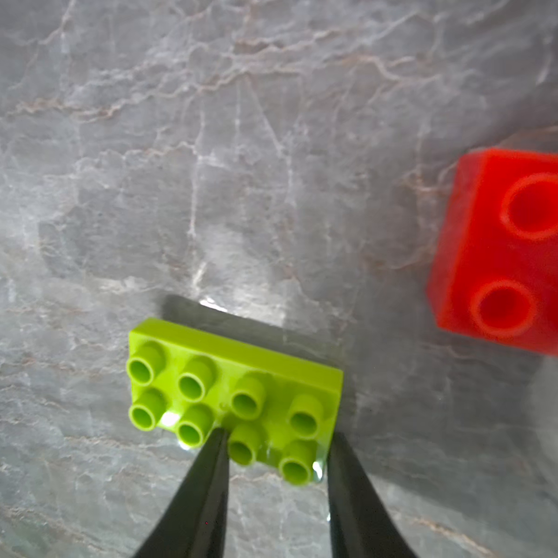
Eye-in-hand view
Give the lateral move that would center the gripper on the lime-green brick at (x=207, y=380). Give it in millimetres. left: 19 millimetres
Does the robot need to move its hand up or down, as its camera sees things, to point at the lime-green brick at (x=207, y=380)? up
